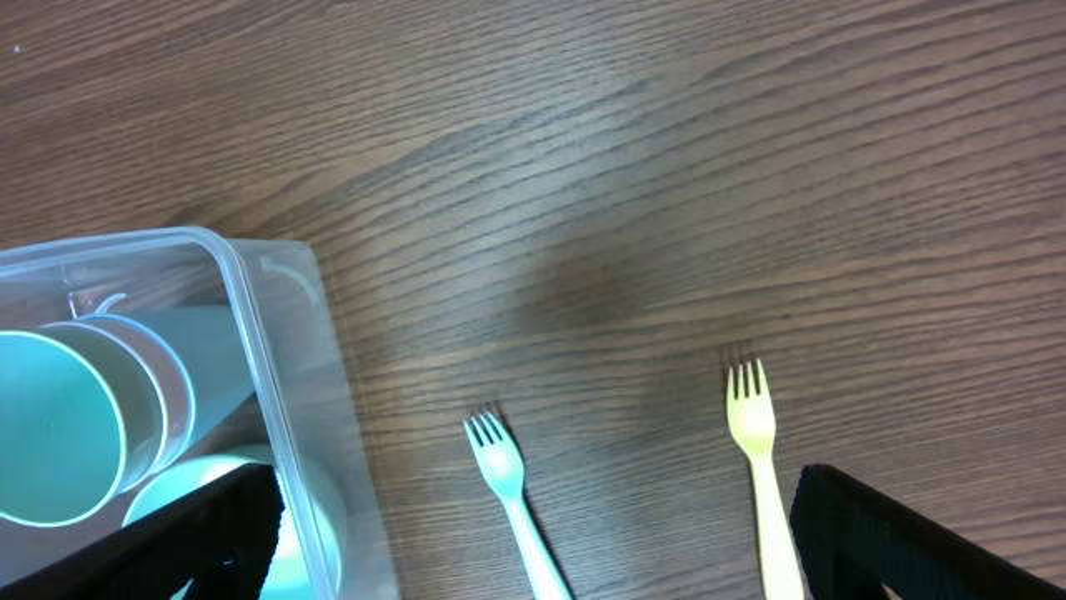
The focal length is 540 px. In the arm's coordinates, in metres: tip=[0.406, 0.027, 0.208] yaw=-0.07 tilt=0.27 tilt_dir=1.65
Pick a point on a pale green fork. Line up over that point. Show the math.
Pale green fork: pixel (750, 407)
Going straight down, the gripper lands at: (546, 300)
Offset right in the image ≈ 0.115 m
Offset up in the image ≈ -0.057 m
Image right, in the arm's axes = (cos(yaw), sin(yaw)) = (cos(-0.07), sin(-0.07)) = (0.998, -0.070)
Image up, in the arm's axes = (-sin(yaw), cos(yaw)) = (0.070, 0.998)
Move = offset right × image right + offset up × image up = 0.115 × (0.998, -0.070) + (-0.057) × (0.070, 0.998) = (0.111, -0.065) m
Target = tip + move = (0.406, 0.027) + (0.111, -0.065) = (0.517, -0.038) m
Distance to move = √(0.111² + (-0.065)²) = 0.129 m
Lined up to begin with (within 0.02 m)? 0.129 ≥ 0.02, so no
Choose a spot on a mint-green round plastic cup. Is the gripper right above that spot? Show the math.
Mint-green round plastic cup: pixel (60, 415)
Going straight down, the gripper lands at: (546, 300)
Offset right in the image ≈ -0.188 m
Offset up in the image ≈ -0.030 m
Image right, in the arm's axes = (cos(yaw), sin(yaw)) = (cos(-0.07), sin(-0.07)) = (0.998, -0.070)
Image up, in the arm's axes = (-sin(yaw), cos(yaw)) = (0.070, 0.998)
Move = offset right × image right + offset up × image up = -0.188 × (0.998, -0.070) + (-0.030) × (0.070, 0.998) = (-0.190, -0.017) m
Target = tip + move = (0.406, 0.027) + (-0.190, -0.017) = (0.216, 0.010) m
Distance to move = √((-0.190)² + (-0.017)²) = 0.191 m
Lined up (within 0.02 m)? 0.191 ≥ 0.02, so no
